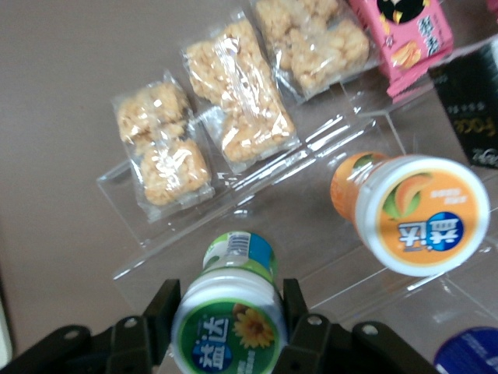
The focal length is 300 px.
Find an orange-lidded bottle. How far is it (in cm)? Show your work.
Pixel: (420, 214)
Endpoints: (405, 273), (413, 155)
Span in the image = sqrt((413 - 405)^2 + (273 - 155)^2) = 118 px
Real span ≈ 5.5 cm
Depth = focal length * real span / span in the image = 300 * 5.5 / 118 = 14.0 cm
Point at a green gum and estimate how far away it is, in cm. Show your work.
Pixel: (226, 327)
Endpoints: (180, 302), (281, 302)
Span in the image = 281 - 180 = 101 px
Real span ≈ 4.5 cm
Depth = focal length * real span / span in the image = 300 * 4.5 / 101 = 13.4 cm
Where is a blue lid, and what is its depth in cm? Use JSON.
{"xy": [471, 354], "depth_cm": 14.8}
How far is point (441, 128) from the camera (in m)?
0.28
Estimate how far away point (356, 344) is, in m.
0.10
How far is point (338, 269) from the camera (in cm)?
31.1
